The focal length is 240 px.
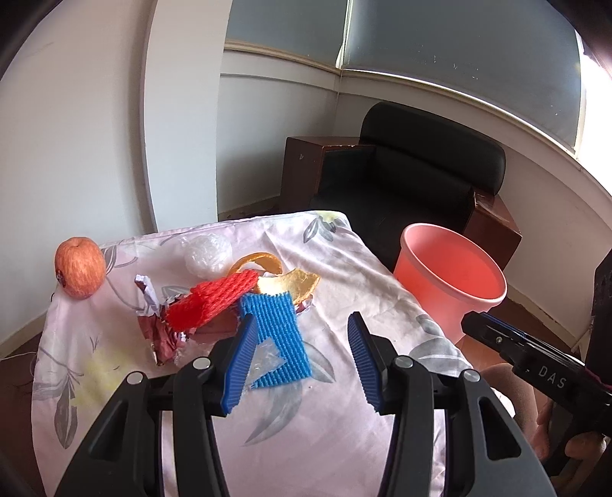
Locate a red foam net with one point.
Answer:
[210,302]

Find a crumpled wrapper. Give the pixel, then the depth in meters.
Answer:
(161, 337), 0.178 meters

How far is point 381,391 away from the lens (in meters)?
0.067

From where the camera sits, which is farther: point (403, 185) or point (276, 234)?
point (403, 185)

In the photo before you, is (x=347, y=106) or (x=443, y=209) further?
(x=347, y=106)

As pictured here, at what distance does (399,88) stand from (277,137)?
0.799 metres

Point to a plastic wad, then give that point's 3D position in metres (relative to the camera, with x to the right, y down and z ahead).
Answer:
[209, 254], at (-0.111, -0.006, 0.258)

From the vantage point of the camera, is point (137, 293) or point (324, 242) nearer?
point (137, 293)

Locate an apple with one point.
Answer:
(79,272)

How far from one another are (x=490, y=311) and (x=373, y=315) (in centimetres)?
118.4

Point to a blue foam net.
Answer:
(275, 337)

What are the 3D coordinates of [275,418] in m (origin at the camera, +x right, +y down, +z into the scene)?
(-0.025, 0.136, 0.169)

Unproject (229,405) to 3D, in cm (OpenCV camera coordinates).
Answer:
(-2.5, 4.9, 6.6)

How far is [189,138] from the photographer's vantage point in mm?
668

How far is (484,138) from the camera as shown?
812 mm

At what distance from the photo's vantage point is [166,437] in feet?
0.423

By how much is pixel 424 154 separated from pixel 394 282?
0.996m

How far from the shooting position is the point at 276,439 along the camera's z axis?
152 mm

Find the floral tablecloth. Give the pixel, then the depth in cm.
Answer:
[344,428], 16.5 cm

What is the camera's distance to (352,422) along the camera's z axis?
170 millimetres

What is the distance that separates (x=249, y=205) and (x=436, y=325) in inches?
50.13

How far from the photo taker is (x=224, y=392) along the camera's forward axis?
0.067 m

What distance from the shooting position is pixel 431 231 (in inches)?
17.12
